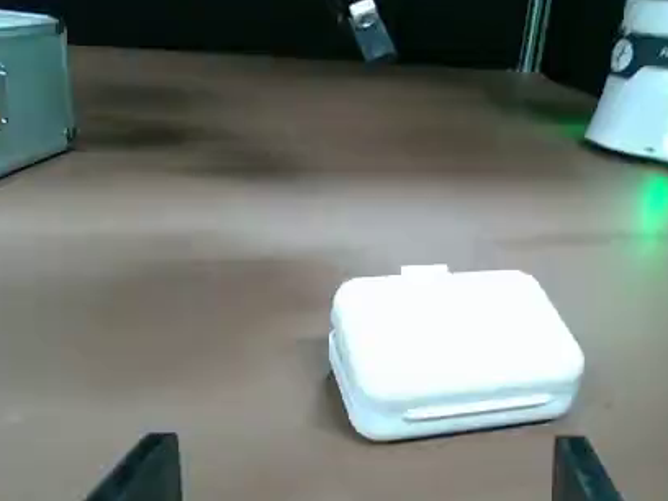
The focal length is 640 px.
**Question:** whats the distance gripper tips -> the box at pixel (454, 347)
(Unit: cm)
**Answer:** 12.6

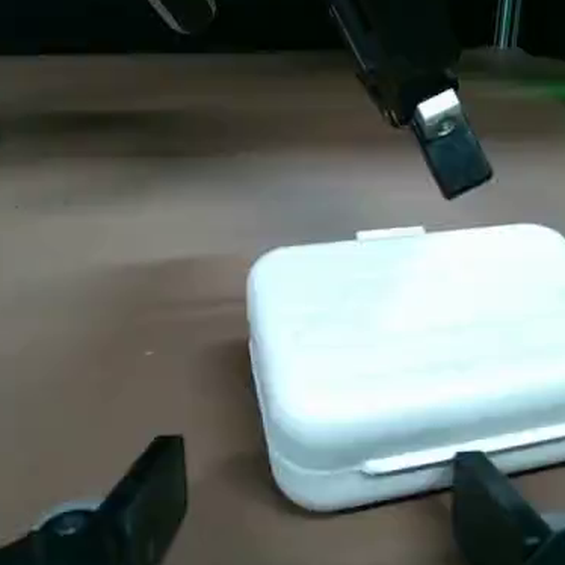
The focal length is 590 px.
**Question:** whats the distance gripper tips -> the white medicine box at pixel (444, 349)
(Unit: cm)
**Answer:** 4.3

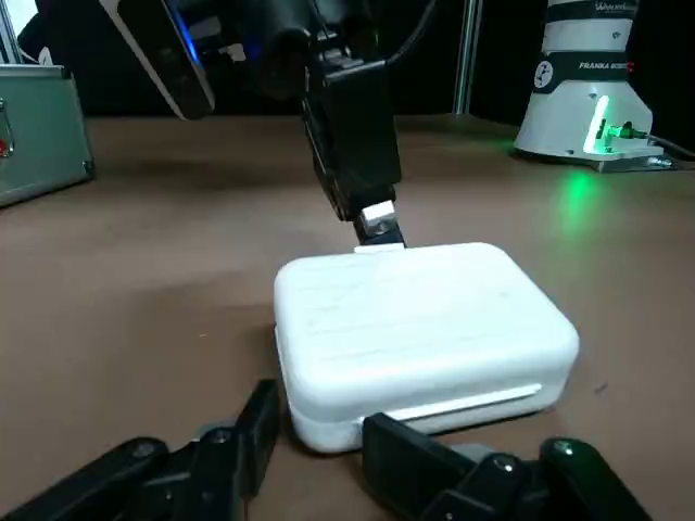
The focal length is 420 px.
**Question:** whats the distance gripper tips -> the box at pixel (424, 338)
(Unit: cm)
**Answer:** 4.4

